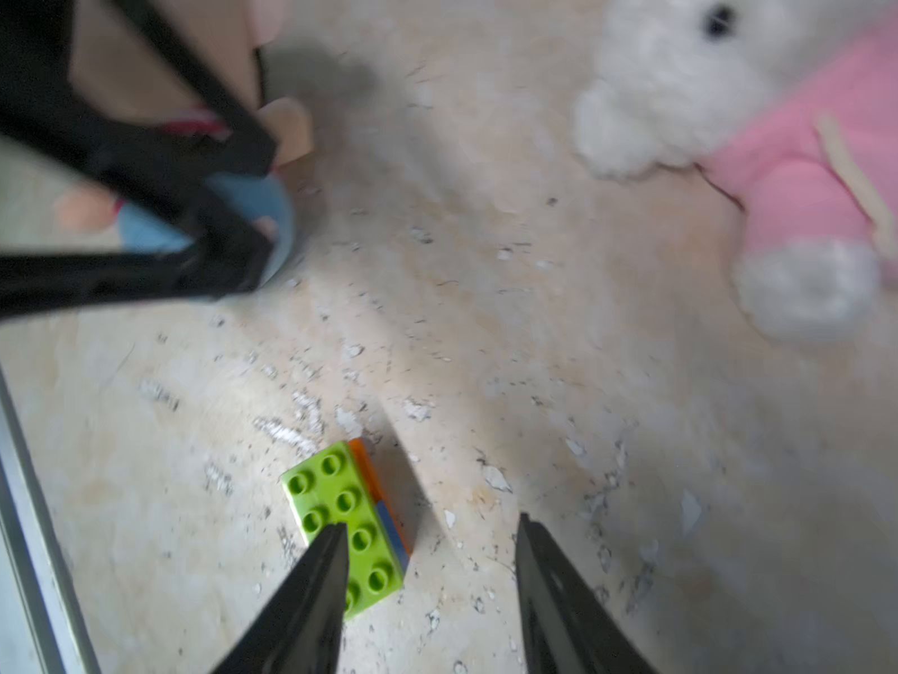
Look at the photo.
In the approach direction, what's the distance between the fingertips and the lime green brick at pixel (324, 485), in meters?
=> 0.061 m.
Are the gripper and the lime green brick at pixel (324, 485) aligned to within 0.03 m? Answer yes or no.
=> No.
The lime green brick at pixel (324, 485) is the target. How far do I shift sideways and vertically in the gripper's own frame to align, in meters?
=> Left 0.045 m and down 0.048 m.
